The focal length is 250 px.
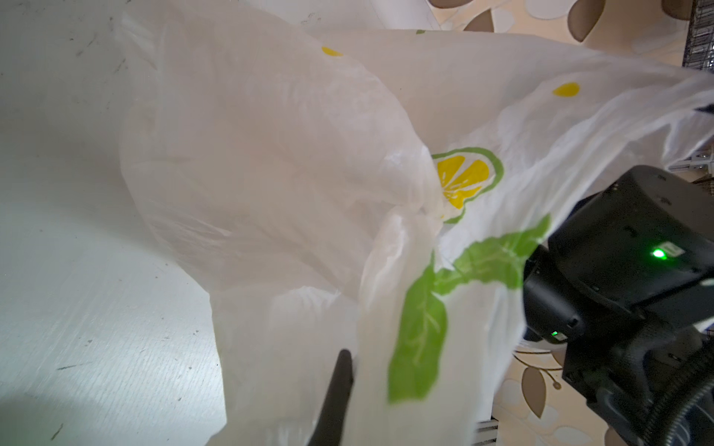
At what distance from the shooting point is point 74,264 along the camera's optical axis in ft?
0.581

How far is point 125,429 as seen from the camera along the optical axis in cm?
19.4

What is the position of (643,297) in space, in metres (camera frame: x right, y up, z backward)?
(0.157, -0.038, -0.135)

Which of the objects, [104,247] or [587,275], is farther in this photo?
[104,247]

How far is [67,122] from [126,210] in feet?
0.215

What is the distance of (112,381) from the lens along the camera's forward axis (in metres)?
0.189

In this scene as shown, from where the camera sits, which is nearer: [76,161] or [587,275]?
[587,275]

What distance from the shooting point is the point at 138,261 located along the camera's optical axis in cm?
20.0

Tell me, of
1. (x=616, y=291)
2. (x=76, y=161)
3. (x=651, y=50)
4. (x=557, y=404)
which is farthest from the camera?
(x=557, y=404)

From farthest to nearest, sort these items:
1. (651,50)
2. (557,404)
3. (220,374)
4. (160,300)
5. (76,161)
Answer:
(557,404) > (651,50) > (220,374) > (160,300) > (76,161)

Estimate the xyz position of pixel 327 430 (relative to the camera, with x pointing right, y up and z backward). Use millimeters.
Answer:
(-7, -47, -60)

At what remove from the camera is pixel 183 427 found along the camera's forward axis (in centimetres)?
21.9

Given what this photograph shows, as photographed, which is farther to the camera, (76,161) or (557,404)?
(557,404)

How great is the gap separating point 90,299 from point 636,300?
0.355 m

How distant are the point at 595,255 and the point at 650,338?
60mm

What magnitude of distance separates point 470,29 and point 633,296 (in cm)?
58.6

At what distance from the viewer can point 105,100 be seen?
18.8 cm

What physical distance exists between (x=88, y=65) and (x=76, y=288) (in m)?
0.153

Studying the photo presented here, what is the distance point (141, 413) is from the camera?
200 millimetres

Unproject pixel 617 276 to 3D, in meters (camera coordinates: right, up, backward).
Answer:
(0.141, -0.027, -0.134)

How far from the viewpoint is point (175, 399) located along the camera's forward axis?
0.706ft

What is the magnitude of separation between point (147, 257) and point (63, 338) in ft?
0.219

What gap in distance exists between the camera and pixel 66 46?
6.94 inches
